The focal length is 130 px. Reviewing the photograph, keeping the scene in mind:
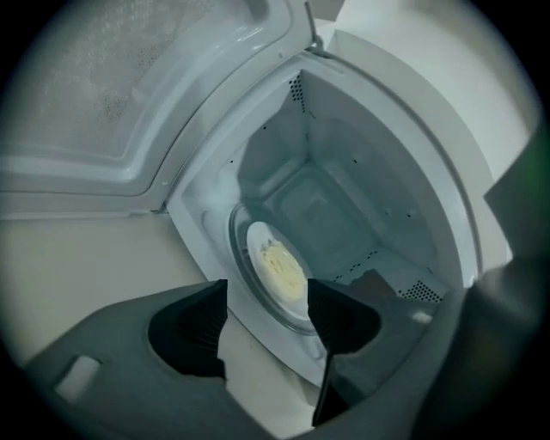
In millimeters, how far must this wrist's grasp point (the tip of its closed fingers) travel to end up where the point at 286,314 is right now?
52

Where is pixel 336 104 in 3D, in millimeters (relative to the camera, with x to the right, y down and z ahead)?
(57, -105, 89)

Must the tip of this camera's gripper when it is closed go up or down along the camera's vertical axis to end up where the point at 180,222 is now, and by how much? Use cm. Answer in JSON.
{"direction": "up", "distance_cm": 5.0}

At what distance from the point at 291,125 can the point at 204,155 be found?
12.5cm

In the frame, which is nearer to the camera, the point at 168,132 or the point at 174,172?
the point at 168,132

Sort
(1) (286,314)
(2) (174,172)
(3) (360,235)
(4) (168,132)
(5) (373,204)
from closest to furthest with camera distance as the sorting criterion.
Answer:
(4) (168,132)
(2) (174,172)
(1) (286,314)
(5) (373,204)
(3) (360,235)

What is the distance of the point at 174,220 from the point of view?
123 mm

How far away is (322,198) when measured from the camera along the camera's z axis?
1.094ft

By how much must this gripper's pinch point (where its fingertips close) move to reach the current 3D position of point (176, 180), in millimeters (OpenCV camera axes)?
(-106, -91, 1)

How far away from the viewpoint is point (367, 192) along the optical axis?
0.214 m

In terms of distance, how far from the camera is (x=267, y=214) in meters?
0.312

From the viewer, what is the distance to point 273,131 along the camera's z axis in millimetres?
165

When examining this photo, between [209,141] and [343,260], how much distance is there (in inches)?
14.81

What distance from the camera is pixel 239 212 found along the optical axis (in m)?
0.189

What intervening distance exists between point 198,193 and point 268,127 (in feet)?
0.403

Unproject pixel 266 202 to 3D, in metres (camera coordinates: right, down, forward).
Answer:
(-0.020, -0.045, 0.356)

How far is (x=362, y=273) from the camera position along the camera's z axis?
24.5cm

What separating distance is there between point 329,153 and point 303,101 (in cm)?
12.2

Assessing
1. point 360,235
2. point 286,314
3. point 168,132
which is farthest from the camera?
point 360,235

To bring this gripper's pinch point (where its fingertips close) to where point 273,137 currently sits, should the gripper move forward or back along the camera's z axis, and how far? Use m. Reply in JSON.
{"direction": "forward", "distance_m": 0.069}

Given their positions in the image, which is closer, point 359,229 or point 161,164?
point 161,164

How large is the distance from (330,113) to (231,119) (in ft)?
0.330

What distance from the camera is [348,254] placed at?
1.034 ft

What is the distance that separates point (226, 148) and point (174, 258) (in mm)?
129

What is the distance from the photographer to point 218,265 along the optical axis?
112 mm

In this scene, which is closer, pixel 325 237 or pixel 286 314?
pixel 286 314

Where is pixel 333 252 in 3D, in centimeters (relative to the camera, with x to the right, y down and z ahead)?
(15.9, 9.1, 32.8)
